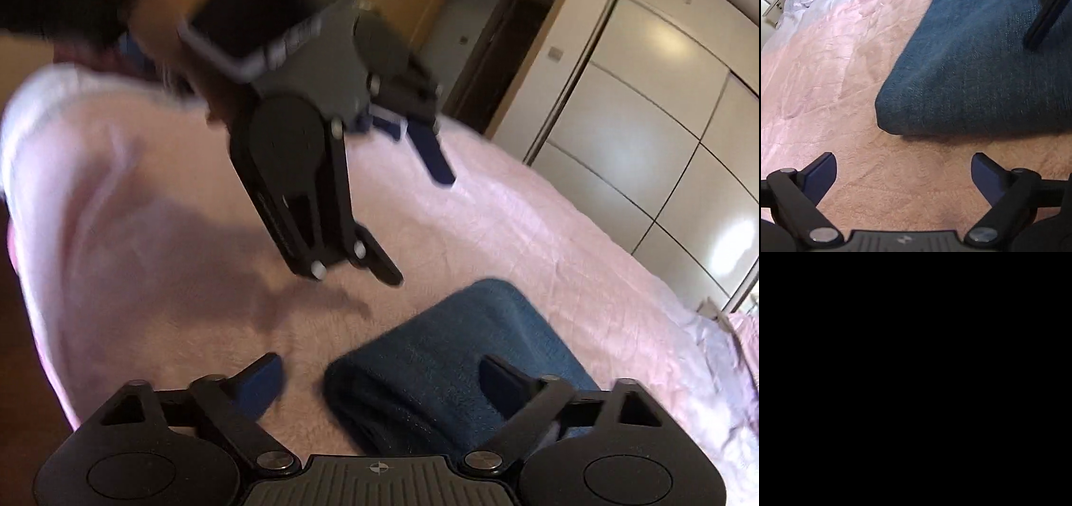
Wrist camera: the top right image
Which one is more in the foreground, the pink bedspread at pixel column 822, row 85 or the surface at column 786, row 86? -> The pink bedspread at pixel column 822, row 85
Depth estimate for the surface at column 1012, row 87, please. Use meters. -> 0.195 meters
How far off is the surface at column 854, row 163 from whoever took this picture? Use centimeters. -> 32.7 centimeters
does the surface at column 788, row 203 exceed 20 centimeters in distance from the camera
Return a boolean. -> False
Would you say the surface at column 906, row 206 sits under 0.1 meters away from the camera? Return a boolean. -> False
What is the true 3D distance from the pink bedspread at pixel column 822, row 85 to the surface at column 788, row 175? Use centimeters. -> 45.8 centimeters
